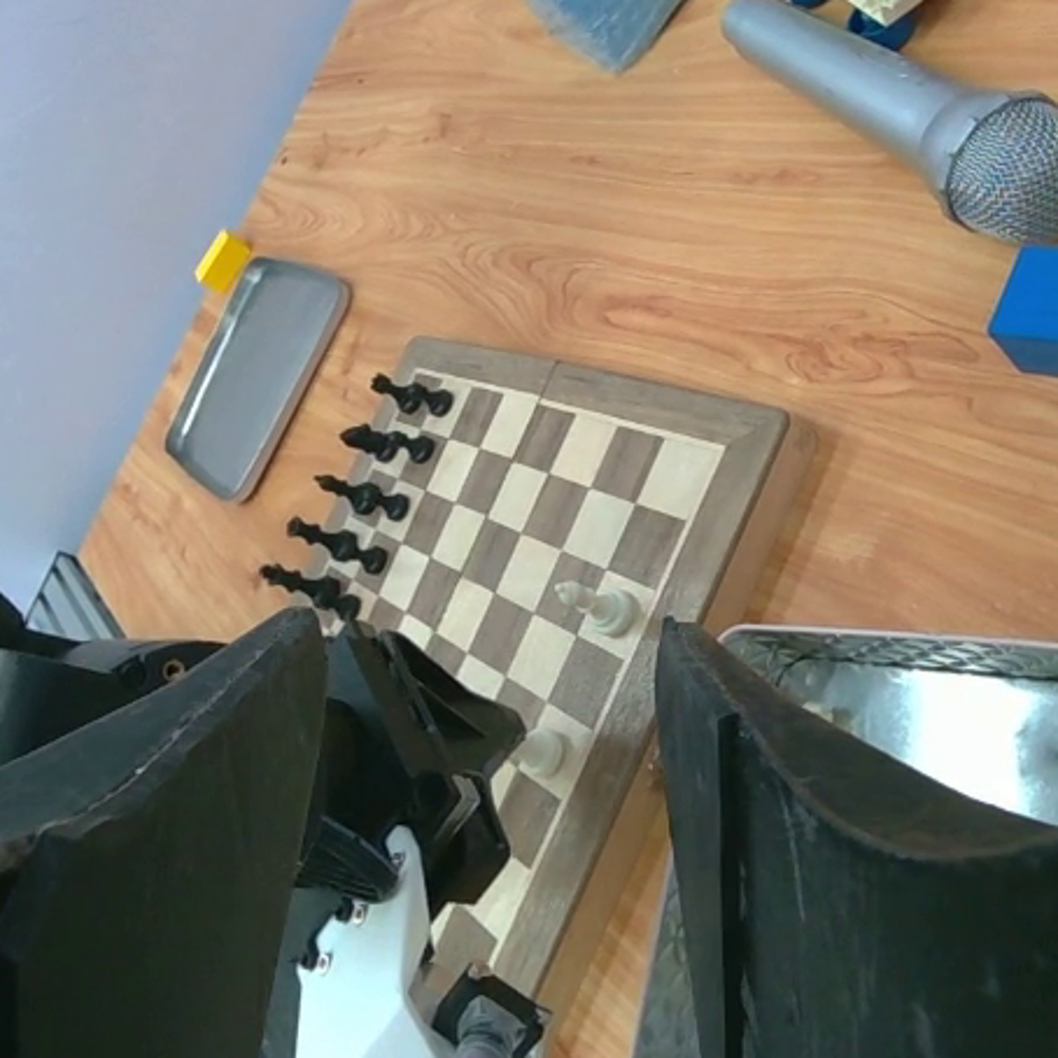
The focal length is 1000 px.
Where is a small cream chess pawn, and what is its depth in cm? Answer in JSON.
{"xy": [607, 607], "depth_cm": 41.4}
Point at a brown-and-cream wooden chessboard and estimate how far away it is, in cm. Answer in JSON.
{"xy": [607, 478], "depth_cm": 44.4}
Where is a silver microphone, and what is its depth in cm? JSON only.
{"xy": [998, 152], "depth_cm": 33.5}
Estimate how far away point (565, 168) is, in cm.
59.7
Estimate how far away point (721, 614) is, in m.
0.392
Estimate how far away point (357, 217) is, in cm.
77.1
